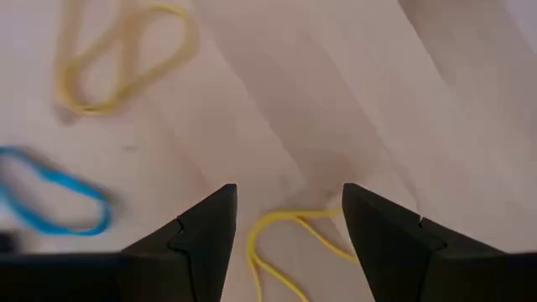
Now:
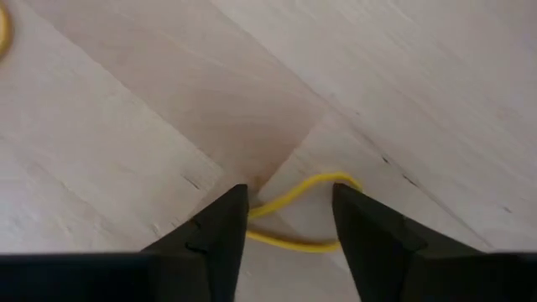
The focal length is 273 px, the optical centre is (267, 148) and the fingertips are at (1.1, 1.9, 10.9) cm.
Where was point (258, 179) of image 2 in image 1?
[329, 193]
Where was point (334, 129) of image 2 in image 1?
[388, 171]
